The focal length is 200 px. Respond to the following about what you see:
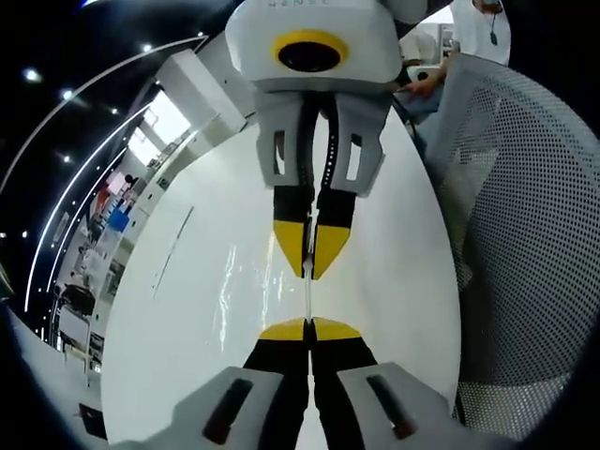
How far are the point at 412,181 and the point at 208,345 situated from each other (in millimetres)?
362

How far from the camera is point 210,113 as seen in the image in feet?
9.612

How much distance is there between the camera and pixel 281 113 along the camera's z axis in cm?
10.4

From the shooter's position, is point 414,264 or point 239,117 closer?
point 414,264

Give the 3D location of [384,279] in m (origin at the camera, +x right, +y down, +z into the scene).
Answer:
(0.078, 0.052, 0.179)

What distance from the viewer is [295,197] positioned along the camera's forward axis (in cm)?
13.0

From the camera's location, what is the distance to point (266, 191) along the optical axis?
371 mm

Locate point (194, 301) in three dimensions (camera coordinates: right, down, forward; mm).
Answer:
(-192, 130, 288)

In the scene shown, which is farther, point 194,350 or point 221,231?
point 221,231

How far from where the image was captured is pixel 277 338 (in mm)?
80

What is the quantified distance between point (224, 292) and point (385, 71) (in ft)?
1.010

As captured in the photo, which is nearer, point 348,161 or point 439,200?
point 348,161

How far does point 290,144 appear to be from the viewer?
0.369ft

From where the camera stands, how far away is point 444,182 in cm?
20.3

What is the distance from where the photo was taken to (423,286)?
0.511 ft

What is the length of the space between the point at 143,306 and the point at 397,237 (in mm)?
606

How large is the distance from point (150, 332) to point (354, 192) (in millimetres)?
502

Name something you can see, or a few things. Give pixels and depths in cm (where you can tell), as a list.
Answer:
- white table (187,281): 33.0 cm
- seated person (473,37)
- clear plastic zip bag (307,298)
